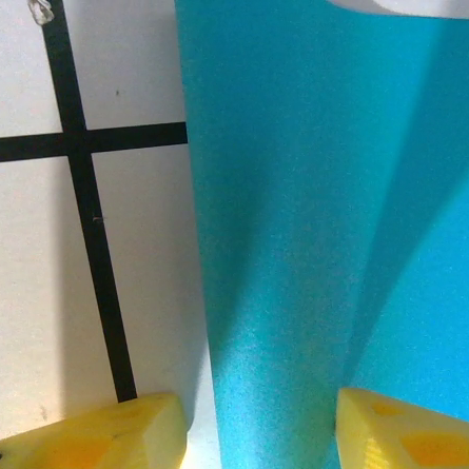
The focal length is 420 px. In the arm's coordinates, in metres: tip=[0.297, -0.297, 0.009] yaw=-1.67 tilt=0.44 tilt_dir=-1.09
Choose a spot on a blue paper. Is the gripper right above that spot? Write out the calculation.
Blue paper: pixel (360, 141)
Where the gripper would land: (253, 406)
Offset right in the image ~ 0.023 m
Offset up in the image ~ 0.059 m
Image right, in the arm's axes = (cos(yaw), sin(yaw)) = (cos(-1.67), sin(-1.67)) = (-0.099, -0.995)
Image up, in the arm's axes = (-sin(yaw), cos(yaw)) = (0.995, -0.099)
Move = offset right * image right + offset up * image up = 0.023 * (-0.099, -0.995) + 0.059 * (0.995, -0.099) = (0.056, -0.029) m
New position = tip + move = (0.297, -0.297) + (0.056, -0.029) = (0.353, -0.326) m
Distance to move = sqrt(0.056**2 + (-0.029)**2) = 0.063 m
Lined up (within 0.02 m)? 0.063 >= 0.02, so no
